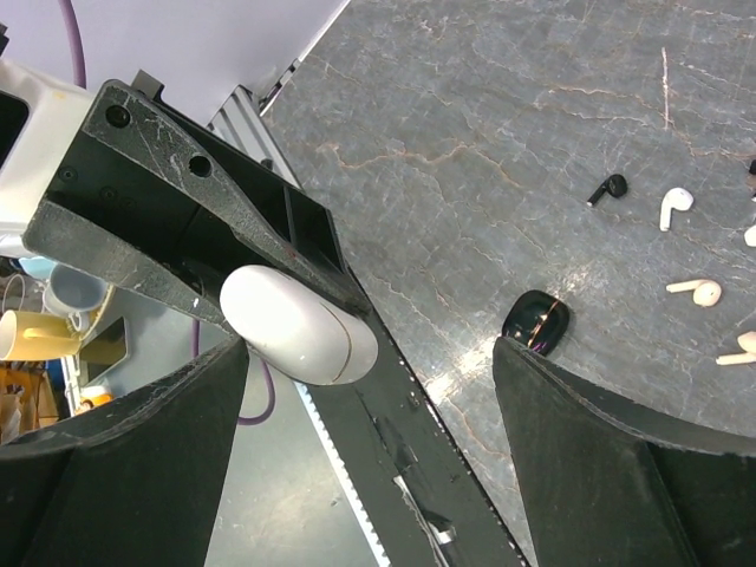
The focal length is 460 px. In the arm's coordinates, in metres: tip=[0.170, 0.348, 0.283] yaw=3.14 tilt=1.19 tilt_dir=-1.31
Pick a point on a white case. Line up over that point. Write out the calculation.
White case: pixel (295, 325)
Where the gripper would land: (376, 349)
Offset right in the picture ≈ -0.015 m
Offset up in the picture ≈ 0.006 m
Picture right, in the arm's axes = (cos(yaw), sin(yaw)) = (cos(3.14), sin(3.14)) = (-1.000, 0.002)
Picture up, in the arm's axes = (-sin(yaw), cos(yaw)) = (-0.002, -1.000)
Move = offset right × picture right + offset up × picture up = -0.015 × (-1.000, 0.002) + 0.006 × (-0.002, -1.000) = (0.015, -0.006) m
New position = tip + move = (0.170, 0.348) + (0.015, -0.006) = (0.185, 0.342) m
Length of the move = √(0.015² + (-0.006)²) = 0.016 m
Already lined up (within 0.02 m)? 0.016 < 0.02, so yes
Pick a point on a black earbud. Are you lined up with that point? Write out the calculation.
Black earbud: pixel (608, 188)
Where the gripper would land: (376, 349)
Offset right in the picture ≈ 0.057 m
Offset up in the picture ≈ 0.142 m
Picture right, in the arm's axes = (cos(yaw), sin(yaw)) = (cos(3.14), sin(3.14)) = (-1.000, 0.002)
Picture up, in the arm's axes = (-sin(yaw), cos(yaw)) = (-0.002, -1.000)
Move = offset right × picture right + offset up × picture up = 0.057 × (-1.000, 0.002) + 0.142 × (-0.002, -1.000) = (-0.057, -0.142) m
New position = tip + move = (0.170, 0.348) + (-0.057, -0.142) = (0.113, 0.206) m
Length of the move = √((-0.057)² + (-0.142)²) = 0.153 m
Lined up (within 0.02 m)? 0.153 ≥ 0.02, so no
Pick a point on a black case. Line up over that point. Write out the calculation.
Black case: pixel (535, 321)
Where the gripper would land: (376, 349)
Offset right in the picture ≈ -0.007 m, after correcting for the viewing angle (in raw pixels, the point is right of the landing spot)
Offset up in the picture ≈ 0.042 m
Picture right, in the arm's axes = (cos(yaw), sin(yaw)) = (cos(3.14), sin(3.14)) = (-1.000, 0.002)
Picture up, in the arm's axes = (-sin(yaw), cos(yaw)) = (-0.002, -1.000)
Move = offset right × picture right + offset up × picture up = -0.007 × (-1.000, 0.002) + 0.042 × (-0.002, -1.000) = (0.007, -0.042) m
New position = tip + move = (0.170, 0.348) + (0.007, -0.042) = (0.177, 0.306) m
Length of the move = √(0.007² + (-0.042)²) = 0.043 m
Already lined up (within 0.02 m)? 0.043 ≥ 0.02, so no
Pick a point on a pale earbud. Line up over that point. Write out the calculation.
Pale earbud: pixel (698, 289)
Where the gripper would land: (376, 349)
Offset right in the picture ≈ 0.103 m
Offset up in the picture ≈ 0.054 m
Picture right, in the arm's axes = (cos(yaw), sin(yaw)) = (cos(3.14), sin(3.14)) = (-1.000, 0.002)
Picture up, in the arm's axes = (-sin(yaw), cos(yaw)) = (-0.002, -1.000)
Move = offset right × picture right + offset up × picture up = 0.103 × (-1.000, 0.002) + 0.054 × (-0.002, -1.000) = (-0.103, -0.054) m
New position = tip + move = (0.170, 0.348) + (-0.103, -0.054) = (0.067, 0.294) m
Length of the move = √((-0.103)² + (-0.054)²) = 0.116 m
Already lined up (within 0.02 m)? 0.116 ≥ 0.02, so no
